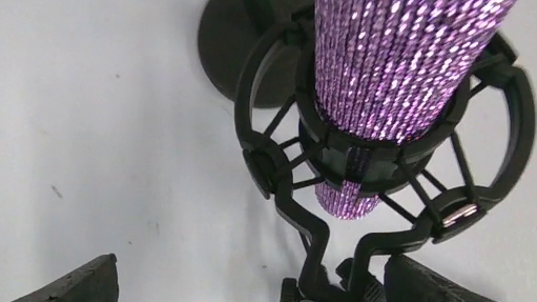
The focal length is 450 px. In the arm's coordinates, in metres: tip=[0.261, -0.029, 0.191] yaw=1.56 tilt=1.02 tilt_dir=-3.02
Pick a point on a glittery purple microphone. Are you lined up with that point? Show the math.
Glittery purple microphone: pixel (401, 39)
Spot straight below the gripper: (303, 266)
Error right in the picture ≈ 0.044 m
Error up in the picture ≈ 0.042 m
Picture right, in the arm's axes = (cos(yaw), sin(yaw)) = (cos(1.56), sin(1.56)) = (0.011, 1.000)
Picture up, in the arm's axes = (-sin(yaw), cos(yaw)) = (-1.000, 0.011)
Move = error right × picture right + error up × picture up = 0.044 × (0.011, 1.000) + 0.042 × (-1.000, 0.011) = (-0.042, 0.044) m
New position = tip + move = (0.261, -0.029) + (-0.042, 0.044) = (0.219, 0.015) m
Length of the move = √((-0.042)² + 0.044²) = 0.061 m
Lined up (within 0.02 m)? 0.061 ≥ 0.02, so no
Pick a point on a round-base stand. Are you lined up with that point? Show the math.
Round-base stand: pixel (228, 36)
Spot straight below the gripper: (303, 266)
Error right in the picture ≈ -0.050 m
Error up in the picture ≈ 0.167 m
Picture right, in the arm's axes = (cos(yaw), sin(yaw)) = (cos(1.56), sin(1.56)) = (0.011, 1.000)
Picture up, in the arm's axes = (-sin(yaw), cos(yaw)) = (-1.000, 0.011)
Move = error right × picture right + error up × picture up = -0.050 × (0.011, 1.000) + 0.167 × (-1.000, 0.011) = (-0.168, -0.048) m
New position = tip + move = (0.261, -0.029) + (-0.168, -0.048) = (0.093, -0.077) m
Length of the move = √((-0.168)² + (-0.048)²) = 0.175 m
Lined up (within 0.02 m)? 0.175 ≥ 0.02, so no
